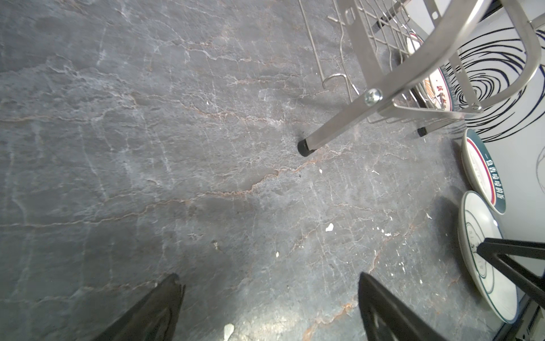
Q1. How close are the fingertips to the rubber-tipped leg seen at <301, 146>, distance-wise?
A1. The fingertips are 12.6 cm from the rubber-tipped leg seen at <301, 146>.

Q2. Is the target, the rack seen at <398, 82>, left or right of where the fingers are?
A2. Right, I think.

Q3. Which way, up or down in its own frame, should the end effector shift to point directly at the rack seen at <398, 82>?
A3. In the gripper's frame, pointing straight at the rack seen at <398, 82> requires the gripper to move up.

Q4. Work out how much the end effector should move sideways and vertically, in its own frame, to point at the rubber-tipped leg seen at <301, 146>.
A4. In the gripper frame, pointing the fingers straight at the rubber-tipped leg seen at <301, 146> calls for a shift of 3.3 cm to the right and 2.4 cm up.

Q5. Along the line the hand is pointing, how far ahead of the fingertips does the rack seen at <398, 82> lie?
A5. 6.1 cm from the fingertips.

